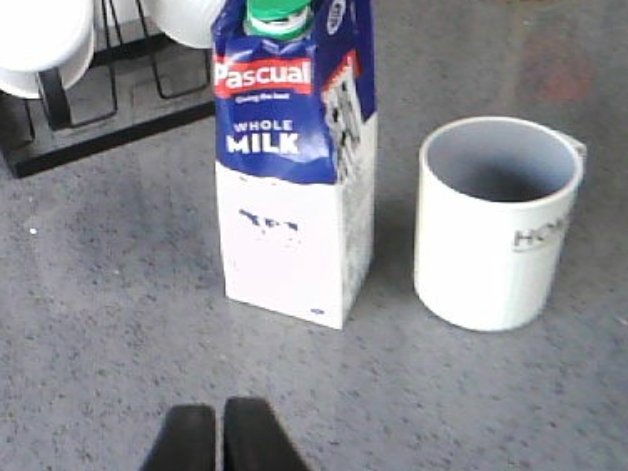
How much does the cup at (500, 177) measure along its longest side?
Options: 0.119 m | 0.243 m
0.119 m
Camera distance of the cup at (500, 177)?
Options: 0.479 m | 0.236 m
0.479 m
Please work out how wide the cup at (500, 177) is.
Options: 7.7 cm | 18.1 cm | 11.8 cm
7.7 cm
